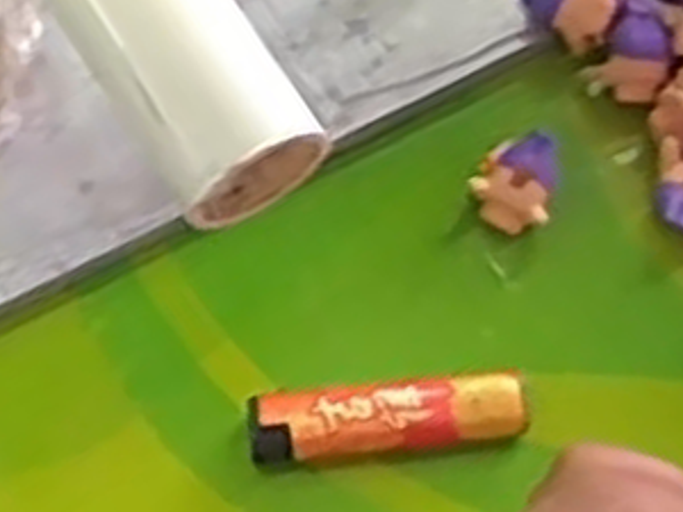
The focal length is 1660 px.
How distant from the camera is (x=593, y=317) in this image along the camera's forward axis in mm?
504

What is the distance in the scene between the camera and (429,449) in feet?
1.56

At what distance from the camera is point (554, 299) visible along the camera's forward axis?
19.94 inches

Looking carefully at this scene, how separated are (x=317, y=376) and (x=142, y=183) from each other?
0.257 ft

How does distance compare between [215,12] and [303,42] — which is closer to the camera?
[215,12]

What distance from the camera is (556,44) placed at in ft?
1.75

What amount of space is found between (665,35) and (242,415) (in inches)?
7.02

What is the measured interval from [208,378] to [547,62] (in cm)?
15.2

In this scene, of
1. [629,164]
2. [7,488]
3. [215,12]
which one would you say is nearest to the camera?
[215,12]

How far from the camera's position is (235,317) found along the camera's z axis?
1.630 feet

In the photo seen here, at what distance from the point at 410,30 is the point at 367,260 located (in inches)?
3.25

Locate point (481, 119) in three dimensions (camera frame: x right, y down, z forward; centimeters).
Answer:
(4.5, -4.4, 52.7)

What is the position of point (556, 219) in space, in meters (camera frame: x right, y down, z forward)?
(0.067, -0.011, 0.515)

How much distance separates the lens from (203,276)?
49.8 centimetres

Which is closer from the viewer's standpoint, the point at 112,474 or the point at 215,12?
the point at 215,12

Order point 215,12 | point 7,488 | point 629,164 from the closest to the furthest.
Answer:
point 215,12 → point 7,488 → point 629,164

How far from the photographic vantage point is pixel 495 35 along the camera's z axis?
1.755 feet

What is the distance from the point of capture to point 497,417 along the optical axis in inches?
18.75

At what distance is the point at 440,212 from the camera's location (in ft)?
1.67

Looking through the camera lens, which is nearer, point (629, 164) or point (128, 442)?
point (128, 442)

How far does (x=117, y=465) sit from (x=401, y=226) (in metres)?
0.11

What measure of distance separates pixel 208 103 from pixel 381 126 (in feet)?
1.09

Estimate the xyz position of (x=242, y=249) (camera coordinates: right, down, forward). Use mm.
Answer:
(-30, -2, 501)
